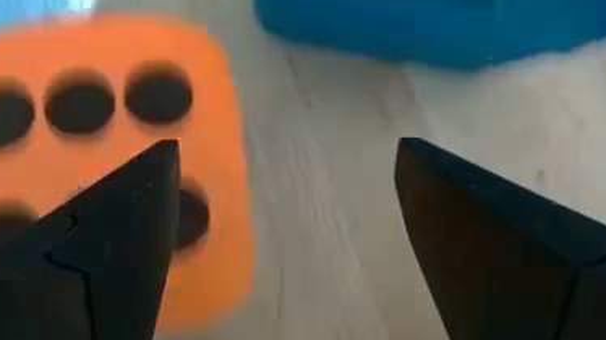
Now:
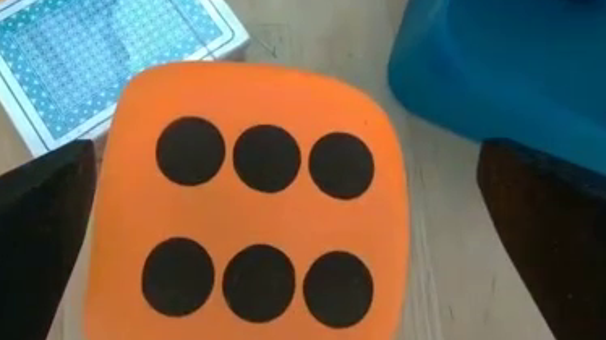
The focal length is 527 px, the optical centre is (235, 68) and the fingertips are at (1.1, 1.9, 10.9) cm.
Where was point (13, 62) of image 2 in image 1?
out of view
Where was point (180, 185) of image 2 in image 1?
out of view
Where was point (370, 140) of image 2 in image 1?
[188, 61]
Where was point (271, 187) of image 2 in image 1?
[87, 128]
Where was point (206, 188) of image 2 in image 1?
[19, 146]
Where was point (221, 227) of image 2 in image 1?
[39, 178]
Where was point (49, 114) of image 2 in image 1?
out of view
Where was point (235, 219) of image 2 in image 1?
[53, 166]
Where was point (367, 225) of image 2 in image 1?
[194, 143]
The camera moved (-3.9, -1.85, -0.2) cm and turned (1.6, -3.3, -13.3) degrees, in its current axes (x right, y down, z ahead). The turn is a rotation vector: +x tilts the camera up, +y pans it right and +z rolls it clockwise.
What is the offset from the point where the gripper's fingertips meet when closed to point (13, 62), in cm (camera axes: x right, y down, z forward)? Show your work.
In image 1: out of view, so can't triangulate
Depth by eye ~ 19.1 cm
Right of the camera = (x - centre x) * depth / focal length = (13 - 235) * 19.1 / 527 = -8.0 cm
Down from the camera = (y - centre y) * depth / focal length = (62 - 68) * 19.1 / 527 = -0.2 cm
Offset = (right, down, depth) - fingertips = (-8.0, -0.2, 19.1) - (1.1, 1.9, 10.9) = (-9.1, -2.1, 8.2) cm
Between the fingers? no
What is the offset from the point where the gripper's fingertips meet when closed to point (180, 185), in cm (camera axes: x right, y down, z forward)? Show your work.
In image 1: out of view, so can't triangulate
Depth by eye ~ 12.5 cm
Right of the camera = (x - centre x) * depth / focal length = (180 - 235) * 12.5 / 527 = -1.3 cm
Down from the camera = (y - centre y) * depth / focal length = (185 - 68) * 12.5 / 527 = 2.8 cm
Offset = (right, down, depth) - fingertips = (-1.3, 2.8, 12.5) - (1.1, 1.9, 10.9) = (-2.4, 0.9, 1.6) cm
Between the fingers? maybe
